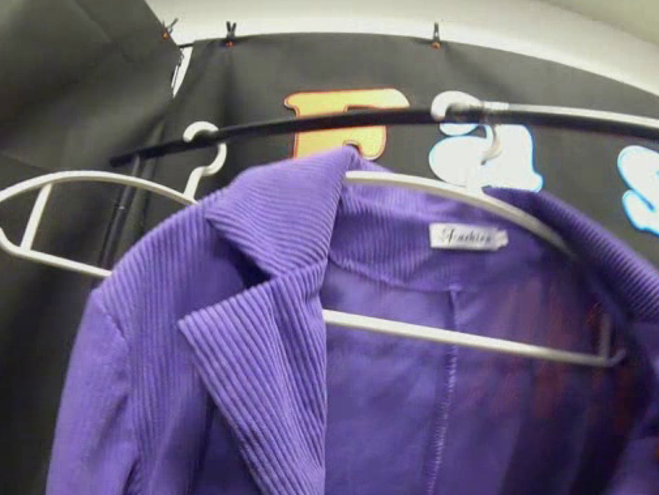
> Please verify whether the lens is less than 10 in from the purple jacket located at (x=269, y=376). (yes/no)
Yes.
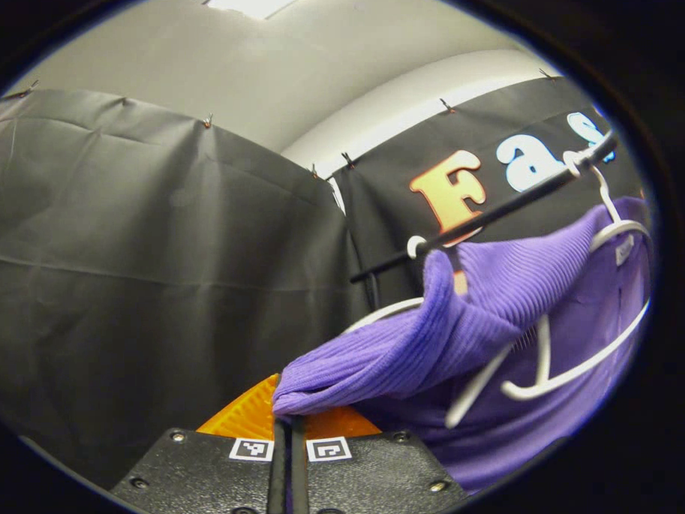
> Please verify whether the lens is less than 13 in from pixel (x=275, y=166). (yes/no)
No.
